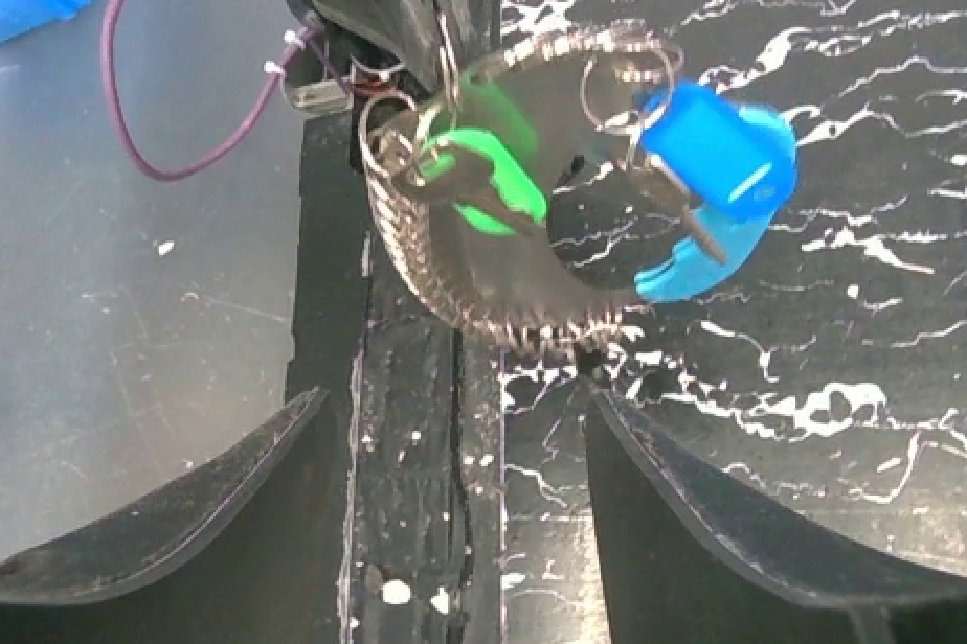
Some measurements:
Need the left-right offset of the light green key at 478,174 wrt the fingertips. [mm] 4 mm right.
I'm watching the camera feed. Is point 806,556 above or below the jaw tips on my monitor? Below.
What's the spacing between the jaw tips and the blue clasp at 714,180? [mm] Approximately 101 mm.
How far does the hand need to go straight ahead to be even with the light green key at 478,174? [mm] Approximately 78 mm.
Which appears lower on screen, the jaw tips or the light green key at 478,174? The jaw tips.
